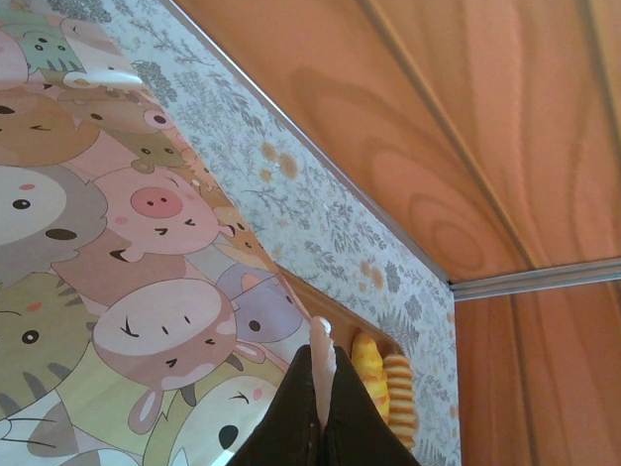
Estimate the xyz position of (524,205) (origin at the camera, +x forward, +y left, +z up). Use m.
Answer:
(0.723, -0.404, 0.051)

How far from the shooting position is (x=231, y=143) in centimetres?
48.1

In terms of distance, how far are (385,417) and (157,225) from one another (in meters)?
0.459

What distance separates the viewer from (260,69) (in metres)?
0.554

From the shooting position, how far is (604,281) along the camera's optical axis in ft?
2.665

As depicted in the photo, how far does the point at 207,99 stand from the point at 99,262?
0.342m

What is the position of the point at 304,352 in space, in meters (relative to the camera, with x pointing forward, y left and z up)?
(0.086, 0.001, -0.026)

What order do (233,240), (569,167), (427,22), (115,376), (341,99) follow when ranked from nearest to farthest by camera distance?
(115,376), (233,240), (427,22), (341,99), (569,167)

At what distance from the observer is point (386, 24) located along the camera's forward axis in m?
0.480

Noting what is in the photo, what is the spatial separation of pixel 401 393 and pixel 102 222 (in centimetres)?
51.4

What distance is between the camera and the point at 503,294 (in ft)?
3.066

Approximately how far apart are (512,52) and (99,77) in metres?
0.479

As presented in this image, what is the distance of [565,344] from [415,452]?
42.0 centimetres

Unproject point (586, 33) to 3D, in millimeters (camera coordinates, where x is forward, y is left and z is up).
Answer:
(451, -329, 237)

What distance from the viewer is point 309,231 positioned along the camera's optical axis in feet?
1.843

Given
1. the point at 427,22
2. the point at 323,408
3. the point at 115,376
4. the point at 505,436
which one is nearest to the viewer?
the point at 323,408

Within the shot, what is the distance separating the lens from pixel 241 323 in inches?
7.48

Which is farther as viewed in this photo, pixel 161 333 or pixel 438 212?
pixel 438 212

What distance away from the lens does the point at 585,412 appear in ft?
2.368

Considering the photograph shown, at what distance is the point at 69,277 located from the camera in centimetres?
16.5

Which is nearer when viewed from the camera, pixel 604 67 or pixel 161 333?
pixel 161 333

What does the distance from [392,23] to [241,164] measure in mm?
259
